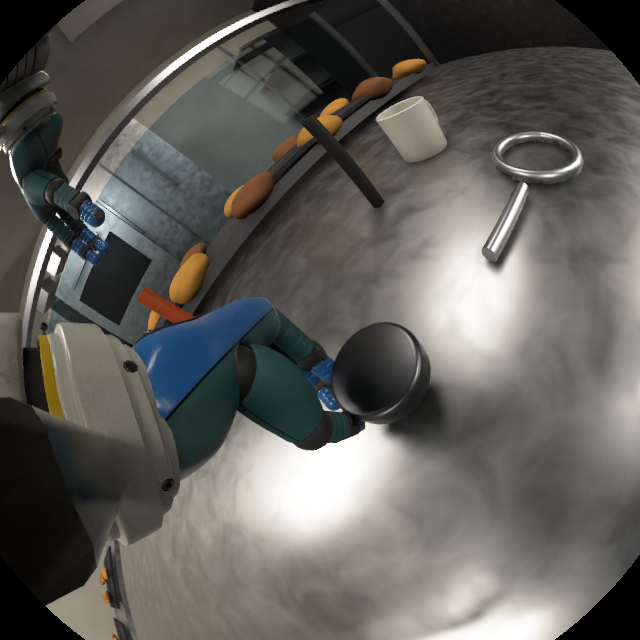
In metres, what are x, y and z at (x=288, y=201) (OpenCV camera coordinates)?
(-0.095, -0.357, 0.657)

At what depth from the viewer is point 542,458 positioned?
3.04 inches

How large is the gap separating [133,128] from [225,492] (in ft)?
7.194

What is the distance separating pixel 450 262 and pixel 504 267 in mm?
52

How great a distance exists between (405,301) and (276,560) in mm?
279

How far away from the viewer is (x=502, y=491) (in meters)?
0.084

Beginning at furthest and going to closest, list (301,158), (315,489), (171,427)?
1. (301,158)
2. (315,489)
3. (171,427)

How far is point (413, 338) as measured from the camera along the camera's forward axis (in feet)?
0.424

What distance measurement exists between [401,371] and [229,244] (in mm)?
649

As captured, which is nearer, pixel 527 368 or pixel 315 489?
pixel 527 368

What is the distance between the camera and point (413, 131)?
0.255 m

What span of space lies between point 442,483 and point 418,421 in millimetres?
48

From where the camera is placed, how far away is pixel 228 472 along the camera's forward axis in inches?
9.74

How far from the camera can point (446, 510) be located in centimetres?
10.0

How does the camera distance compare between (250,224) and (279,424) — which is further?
(250,224)

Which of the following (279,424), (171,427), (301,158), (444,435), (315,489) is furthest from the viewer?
(301,158)

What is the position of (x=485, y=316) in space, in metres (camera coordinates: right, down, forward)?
(0.122, -0.003, 0.147)

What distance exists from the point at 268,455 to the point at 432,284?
234mm

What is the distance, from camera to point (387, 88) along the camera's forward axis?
1.798 ft

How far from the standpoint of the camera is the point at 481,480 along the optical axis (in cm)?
9.7

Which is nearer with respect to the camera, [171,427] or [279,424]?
[171,427]

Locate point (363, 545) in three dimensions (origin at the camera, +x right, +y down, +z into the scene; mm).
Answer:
(31, 162, 115)

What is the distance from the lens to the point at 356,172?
272 millimetres
